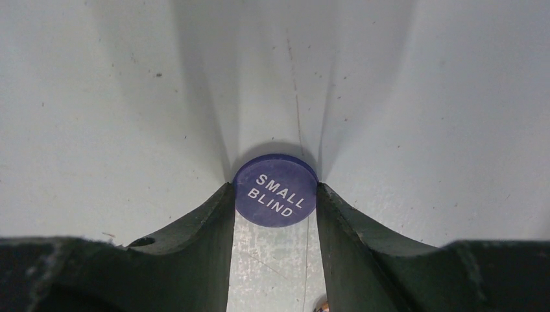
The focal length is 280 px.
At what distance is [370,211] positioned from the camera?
6.54 inches

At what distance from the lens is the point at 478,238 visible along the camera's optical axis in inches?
7.20

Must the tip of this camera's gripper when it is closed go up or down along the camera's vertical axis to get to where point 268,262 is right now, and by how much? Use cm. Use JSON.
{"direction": "down", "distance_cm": 5.3}

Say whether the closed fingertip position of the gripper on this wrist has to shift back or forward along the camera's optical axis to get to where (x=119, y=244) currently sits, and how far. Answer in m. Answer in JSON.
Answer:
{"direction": "forward", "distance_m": 0.019}

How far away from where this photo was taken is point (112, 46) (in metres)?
0.113

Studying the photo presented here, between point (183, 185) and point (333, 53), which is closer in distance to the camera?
point (333, 53)

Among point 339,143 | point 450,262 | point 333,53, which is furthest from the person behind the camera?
point 339,143

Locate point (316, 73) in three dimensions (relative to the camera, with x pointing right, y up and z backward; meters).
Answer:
(0.017, 0.037, -0.123)

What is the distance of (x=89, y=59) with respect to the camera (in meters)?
0.115

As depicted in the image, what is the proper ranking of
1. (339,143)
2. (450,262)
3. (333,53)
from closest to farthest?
(450,262)
(333,53)
(339,143)

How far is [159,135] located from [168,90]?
2.4 cm

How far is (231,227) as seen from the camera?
0.124 metres

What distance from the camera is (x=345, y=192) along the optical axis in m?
0.158

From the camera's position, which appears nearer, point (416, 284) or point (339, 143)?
point (416, 284)

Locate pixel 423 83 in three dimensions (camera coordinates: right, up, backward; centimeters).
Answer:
(6.8, 3.4, -12.8)

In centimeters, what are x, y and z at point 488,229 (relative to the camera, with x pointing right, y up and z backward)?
(13.7, -4.7, -17.9)

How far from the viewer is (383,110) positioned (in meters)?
0.133

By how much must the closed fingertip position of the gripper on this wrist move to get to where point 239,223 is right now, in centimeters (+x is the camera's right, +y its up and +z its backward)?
(-2.2, -2.2, -1.6)

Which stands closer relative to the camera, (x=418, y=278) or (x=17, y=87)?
(x=418, y=278)

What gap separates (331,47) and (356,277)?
0.295 feet

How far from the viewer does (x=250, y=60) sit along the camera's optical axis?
0.119 meters

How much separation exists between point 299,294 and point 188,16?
190 millimetres

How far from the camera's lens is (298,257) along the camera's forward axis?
18.3 cm

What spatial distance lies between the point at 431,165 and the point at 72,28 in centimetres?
17.9

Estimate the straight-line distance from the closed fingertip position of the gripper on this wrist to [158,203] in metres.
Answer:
0.066

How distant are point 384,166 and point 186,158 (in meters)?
0.105

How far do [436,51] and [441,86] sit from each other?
1.7cm
